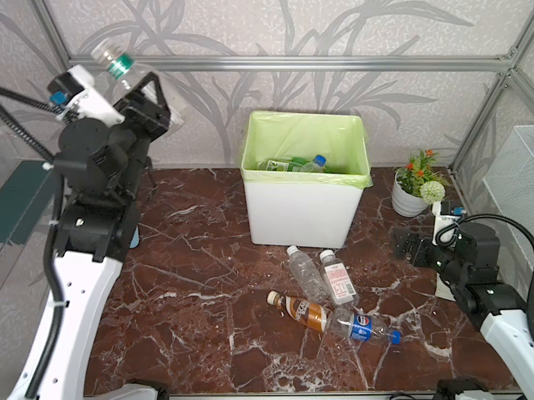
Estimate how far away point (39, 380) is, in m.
0.371
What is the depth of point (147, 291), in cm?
94.5
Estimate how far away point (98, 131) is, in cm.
41.1
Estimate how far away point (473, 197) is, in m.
1.197
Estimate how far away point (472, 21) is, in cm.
91.3
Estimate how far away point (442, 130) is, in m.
1.184
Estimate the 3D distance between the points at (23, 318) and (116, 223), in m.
0.592
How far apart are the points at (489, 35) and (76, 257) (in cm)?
108.3
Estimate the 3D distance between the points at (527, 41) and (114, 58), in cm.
99.0
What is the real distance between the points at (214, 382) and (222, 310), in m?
0.168
